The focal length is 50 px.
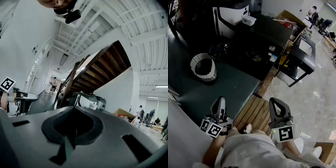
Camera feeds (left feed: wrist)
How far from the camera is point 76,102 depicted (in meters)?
1.308

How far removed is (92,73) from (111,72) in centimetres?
69.7

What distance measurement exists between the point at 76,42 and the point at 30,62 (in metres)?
1.504

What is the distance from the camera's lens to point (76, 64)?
2307 millimetres

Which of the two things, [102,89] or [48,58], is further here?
[102,89]

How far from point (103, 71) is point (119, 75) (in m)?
0.785

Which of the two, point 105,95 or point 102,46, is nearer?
point 102,46

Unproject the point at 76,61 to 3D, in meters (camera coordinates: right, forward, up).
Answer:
(-0.312, 2.250, 1.065)

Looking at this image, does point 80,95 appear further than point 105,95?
No

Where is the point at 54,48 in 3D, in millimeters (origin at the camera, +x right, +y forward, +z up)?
(-1227, 1699, 1581)

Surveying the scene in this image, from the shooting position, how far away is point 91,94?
1.372 meters

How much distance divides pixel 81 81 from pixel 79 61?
0.961 metres

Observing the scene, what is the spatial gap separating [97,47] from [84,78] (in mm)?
1125

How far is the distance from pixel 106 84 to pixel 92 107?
1.728 metres

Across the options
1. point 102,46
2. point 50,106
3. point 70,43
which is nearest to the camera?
point 102,46

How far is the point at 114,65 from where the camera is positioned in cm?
158.5

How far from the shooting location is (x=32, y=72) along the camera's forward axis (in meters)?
0.778

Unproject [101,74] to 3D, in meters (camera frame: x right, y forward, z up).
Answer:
(0.692, 2.013, 0.359)

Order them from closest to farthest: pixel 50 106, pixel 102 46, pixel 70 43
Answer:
1. pixel 102 46
2. pixel 70 43
3. pixel 50 106

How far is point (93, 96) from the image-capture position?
1.344 metres

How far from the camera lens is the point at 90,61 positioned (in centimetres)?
156.9

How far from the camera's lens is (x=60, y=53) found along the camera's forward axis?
2120 mm

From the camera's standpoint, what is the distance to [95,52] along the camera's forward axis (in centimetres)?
144.0
